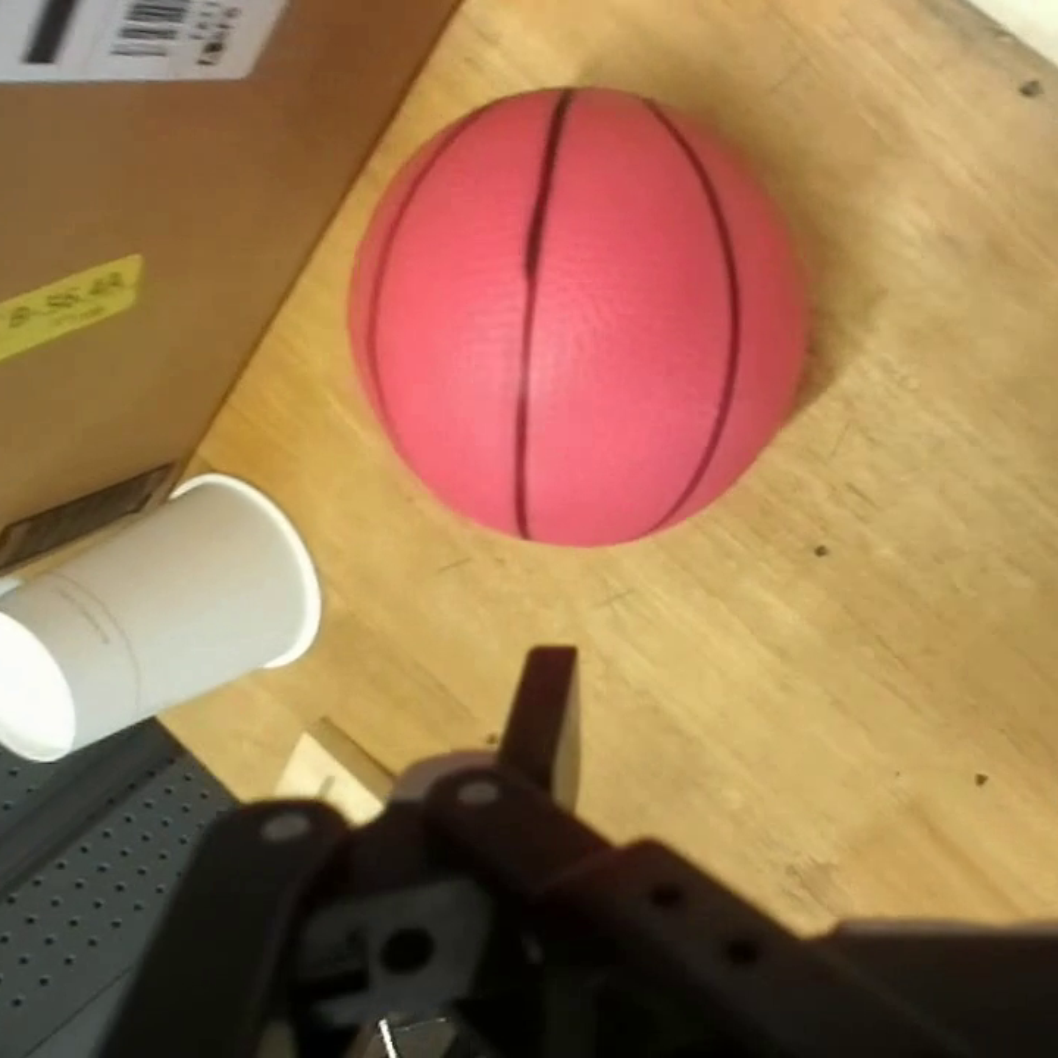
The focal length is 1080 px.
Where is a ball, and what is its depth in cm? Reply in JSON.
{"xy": [582, 324], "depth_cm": 23.4}
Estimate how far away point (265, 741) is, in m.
0.504
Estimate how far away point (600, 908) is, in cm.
8.9
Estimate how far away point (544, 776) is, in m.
0.124
